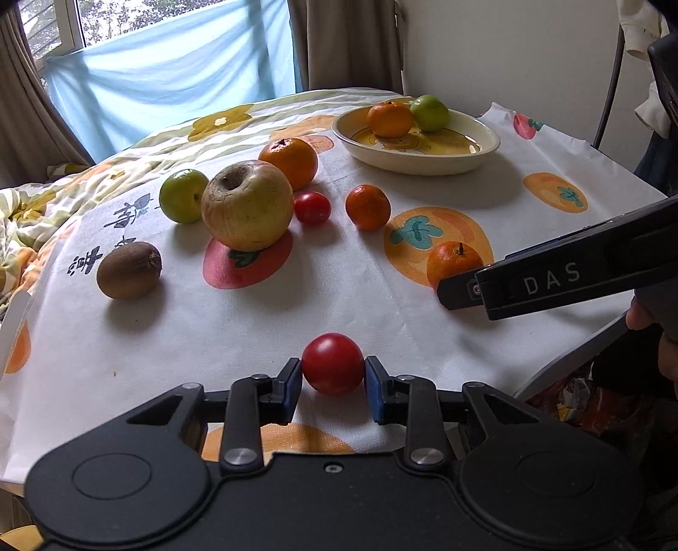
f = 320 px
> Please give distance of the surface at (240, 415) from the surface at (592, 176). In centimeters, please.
42 cm
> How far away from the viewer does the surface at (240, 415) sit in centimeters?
8 cm
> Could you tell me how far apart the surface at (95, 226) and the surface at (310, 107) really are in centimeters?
96 cm
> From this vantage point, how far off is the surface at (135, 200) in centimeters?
35 cm
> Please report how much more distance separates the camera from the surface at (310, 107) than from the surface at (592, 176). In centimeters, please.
77 cm
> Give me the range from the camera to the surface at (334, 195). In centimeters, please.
29 cm
